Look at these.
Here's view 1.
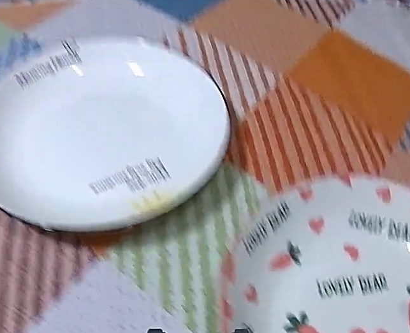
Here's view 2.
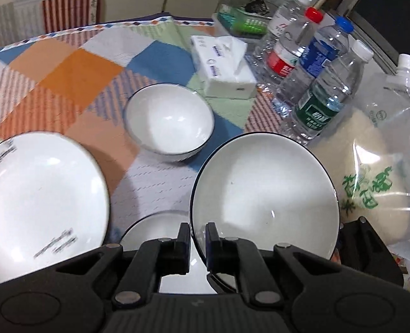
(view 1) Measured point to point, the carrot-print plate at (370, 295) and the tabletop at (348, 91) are 22.7 cm apart.
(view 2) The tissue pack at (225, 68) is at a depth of 39.6 cm.
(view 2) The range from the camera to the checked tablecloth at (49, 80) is 34.7 cm.
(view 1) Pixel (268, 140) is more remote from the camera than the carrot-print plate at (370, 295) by 10.4 cm.
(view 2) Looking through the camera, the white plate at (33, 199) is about 23.5 cm away.
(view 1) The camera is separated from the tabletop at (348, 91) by 45.3 cm.
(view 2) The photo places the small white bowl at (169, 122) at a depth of 35.3 cm.
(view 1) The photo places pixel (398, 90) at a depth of 46.5 cm.
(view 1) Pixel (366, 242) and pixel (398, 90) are 22.1 cm apart.
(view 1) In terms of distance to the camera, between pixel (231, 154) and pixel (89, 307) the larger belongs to pixel (231, 154).
